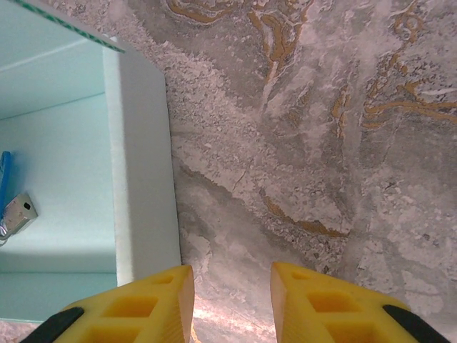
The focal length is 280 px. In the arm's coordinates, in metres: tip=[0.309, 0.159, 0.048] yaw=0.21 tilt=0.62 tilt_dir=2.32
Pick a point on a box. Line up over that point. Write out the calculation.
Box: pixel (84, 128)
Where the gripper would land: (257, 256)
Gap right in the image ≈ -0.098 m
Gap up in the image ≈ 0.066 m
Image right, in the arm's axes = (cos(yaw), sin(yaw)) = (cos(0.21), sin(0.21)) = (0.978, 0.208)
Image up, in the arm's axes = (-sin(yaw), cos(yaw)) = (-0.208, 0.978)
Move = gap right × image right + gap up × image up = -0.098 × (0.978, 0.208) + 0.066 × (-0.208, 0.978) = (-0.110, 0.044) m
New position = tip + move = (0.309, 0.159) + (-0.110, 0.044) = (0.199, 0.203) m
Length of the move = √((-0.110)² + 0.044²) = 0.118 m
Lined up before the move (within 0.02 m)? 0.118 ≥ 0.02, so no
